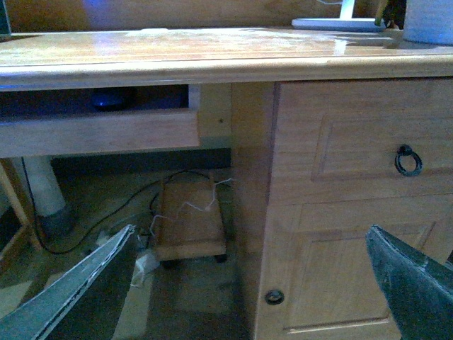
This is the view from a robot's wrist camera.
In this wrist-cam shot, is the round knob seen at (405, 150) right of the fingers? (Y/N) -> Y
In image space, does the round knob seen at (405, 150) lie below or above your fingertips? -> above
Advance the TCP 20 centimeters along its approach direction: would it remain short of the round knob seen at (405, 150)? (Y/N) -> Y
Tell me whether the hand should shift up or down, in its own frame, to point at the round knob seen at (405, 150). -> down
